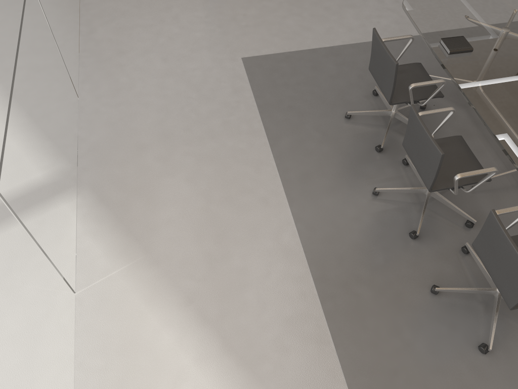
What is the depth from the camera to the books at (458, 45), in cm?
325.9
